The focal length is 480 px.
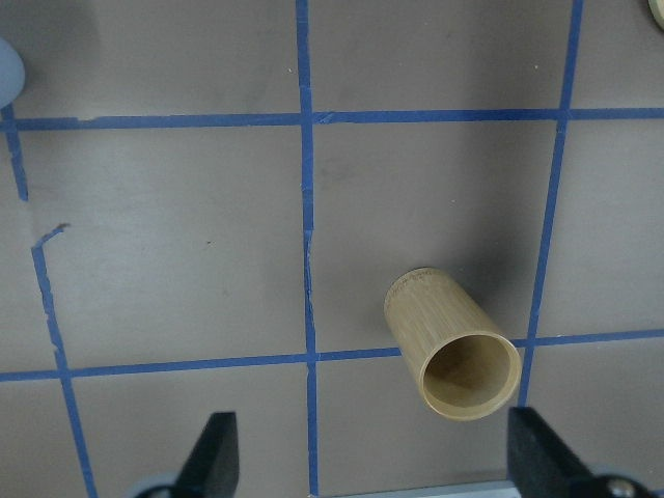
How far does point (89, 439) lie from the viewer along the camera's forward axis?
0.503 metres

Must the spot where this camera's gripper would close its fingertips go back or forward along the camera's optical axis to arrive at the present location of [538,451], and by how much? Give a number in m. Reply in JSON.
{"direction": "back", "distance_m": 0.036}

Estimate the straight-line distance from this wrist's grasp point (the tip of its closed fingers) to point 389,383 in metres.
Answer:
0.375

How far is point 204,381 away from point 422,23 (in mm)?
396

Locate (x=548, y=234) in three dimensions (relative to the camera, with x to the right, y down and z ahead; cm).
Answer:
(21.5, -1.4, 48.4)

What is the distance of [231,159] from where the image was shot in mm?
425

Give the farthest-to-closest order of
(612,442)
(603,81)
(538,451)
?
(612,442), (603,81), (538,451)

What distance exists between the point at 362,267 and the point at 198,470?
36.6 centimetres

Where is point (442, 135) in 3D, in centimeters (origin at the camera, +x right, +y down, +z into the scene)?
(9.8, -10.3, 43.9)

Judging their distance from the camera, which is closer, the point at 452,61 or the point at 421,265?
the point at 452,61

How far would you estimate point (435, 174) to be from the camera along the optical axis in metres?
0.450

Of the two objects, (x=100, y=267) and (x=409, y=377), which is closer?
(x=100, y=267)

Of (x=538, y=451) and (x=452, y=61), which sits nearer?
(x=538, y=451)

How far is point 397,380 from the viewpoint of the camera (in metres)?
0.521

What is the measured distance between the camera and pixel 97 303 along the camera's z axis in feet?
1.492

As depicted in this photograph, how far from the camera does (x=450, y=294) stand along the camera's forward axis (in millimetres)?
425

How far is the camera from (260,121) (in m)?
0.417

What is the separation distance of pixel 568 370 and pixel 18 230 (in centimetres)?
57.5

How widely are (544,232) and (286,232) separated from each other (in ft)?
0.840

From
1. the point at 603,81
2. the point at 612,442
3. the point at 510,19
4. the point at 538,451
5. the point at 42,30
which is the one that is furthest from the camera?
the point at 612,442

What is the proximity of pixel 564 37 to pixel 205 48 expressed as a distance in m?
0.309

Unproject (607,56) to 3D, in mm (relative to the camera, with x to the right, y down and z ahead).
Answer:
(246, -173, 432)

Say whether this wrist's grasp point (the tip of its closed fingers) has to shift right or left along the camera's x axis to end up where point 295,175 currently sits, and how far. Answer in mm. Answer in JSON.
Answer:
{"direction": "left", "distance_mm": 47}

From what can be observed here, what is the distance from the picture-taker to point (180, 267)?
0.452 metres

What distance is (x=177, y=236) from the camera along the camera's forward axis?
442mm

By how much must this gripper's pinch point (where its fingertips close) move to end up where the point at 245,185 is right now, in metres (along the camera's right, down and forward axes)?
(-0.092, -0.115, 0.274)

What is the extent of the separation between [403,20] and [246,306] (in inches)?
11.60
